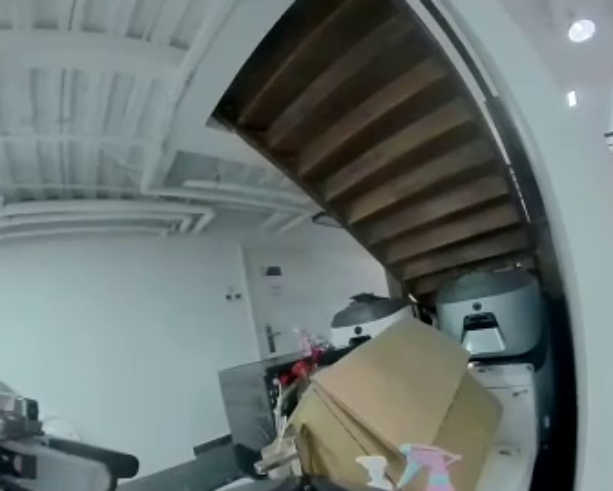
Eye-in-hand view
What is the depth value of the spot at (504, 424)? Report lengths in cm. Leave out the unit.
67
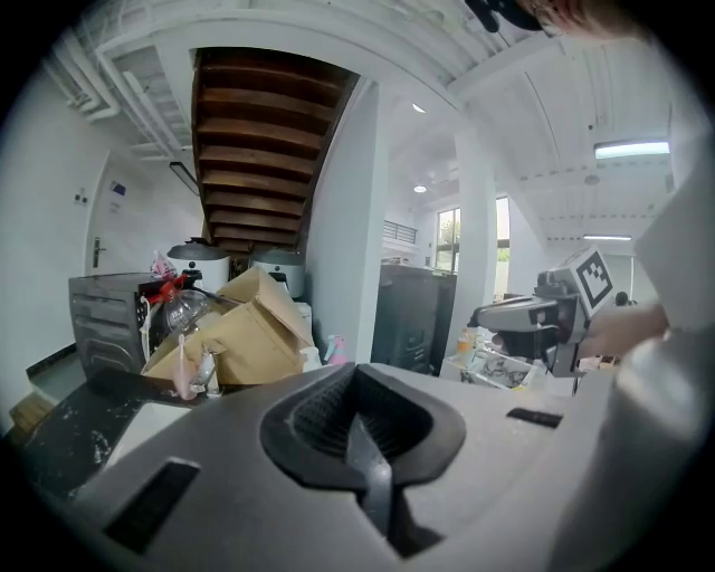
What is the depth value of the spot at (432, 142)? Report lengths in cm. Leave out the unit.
140
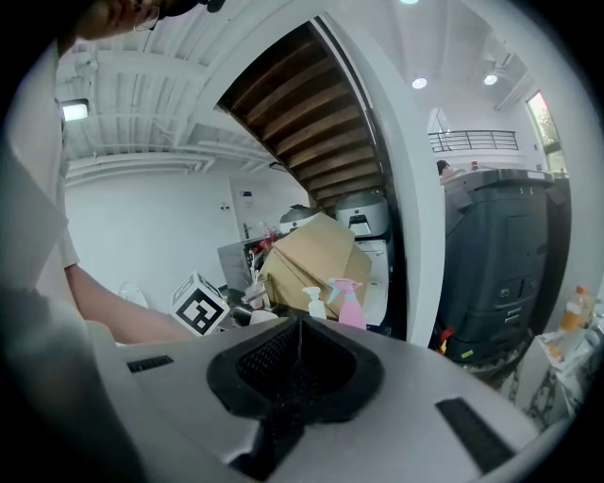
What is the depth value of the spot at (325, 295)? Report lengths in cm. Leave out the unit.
48
